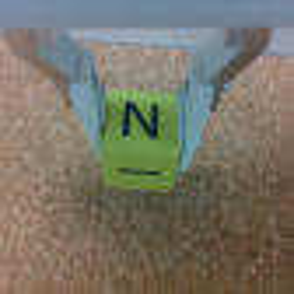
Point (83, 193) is 0.0 cm above the table.
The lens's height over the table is 19.3 cm.
